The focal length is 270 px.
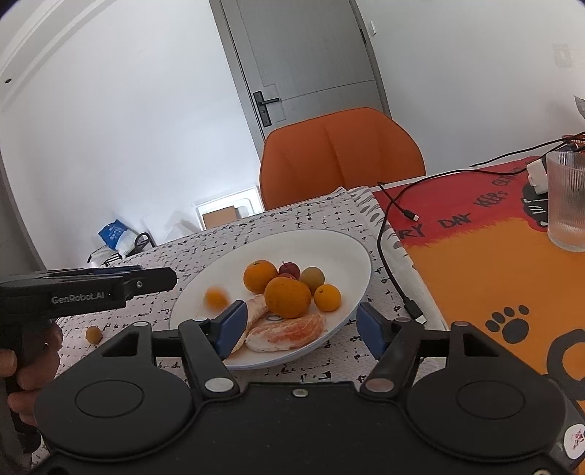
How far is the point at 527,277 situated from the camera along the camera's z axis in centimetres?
19.0

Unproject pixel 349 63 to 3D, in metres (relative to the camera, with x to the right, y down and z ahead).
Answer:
(0.281, -1.040, 1.324)

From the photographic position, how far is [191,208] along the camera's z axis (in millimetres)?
1723

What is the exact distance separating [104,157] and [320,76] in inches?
62.56

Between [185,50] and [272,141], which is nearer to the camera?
[272,141]

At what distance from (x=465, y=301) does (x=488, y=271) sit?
51 mm

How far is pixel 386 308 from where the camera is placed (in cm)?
21.6

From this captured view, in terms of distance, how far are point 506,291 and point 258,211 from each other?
1602 millimetres

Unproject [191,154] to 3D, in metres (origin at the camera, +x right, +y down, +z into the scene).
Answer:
(-0.694, -0.560, 1.571)

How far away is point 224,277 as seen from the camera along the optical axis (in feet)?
0.988

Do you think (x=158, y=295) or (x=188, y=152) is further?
(x=188, y=152)

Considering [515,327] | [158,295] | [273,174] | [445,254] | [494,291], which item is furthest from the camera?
[273,174]

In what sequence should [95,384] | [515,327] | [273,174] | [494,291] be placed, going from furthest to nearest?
1. [273,174]
2. [494,291]
3. [515,327]
4. [95,384]

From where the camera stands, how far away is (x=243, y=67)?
1.332 meters

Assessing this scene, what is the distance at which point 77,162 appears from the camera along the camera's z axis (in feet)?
5.049

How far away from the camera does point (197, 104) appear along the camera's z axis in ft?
4.703

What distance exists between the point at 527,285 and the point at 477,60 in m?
0.739

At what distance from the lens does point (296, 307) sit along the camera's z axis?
0.221 meters

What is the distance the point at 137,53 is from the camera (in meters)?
1.236

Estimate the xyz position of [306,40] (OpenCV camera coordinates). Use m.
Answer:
(0.031, -1.166, 1.259)

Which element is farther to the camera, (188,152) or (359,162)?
(188,152)

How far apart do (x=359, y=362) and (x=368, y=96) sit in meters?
1.598

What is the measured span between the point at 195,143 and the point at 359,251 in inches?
63.19
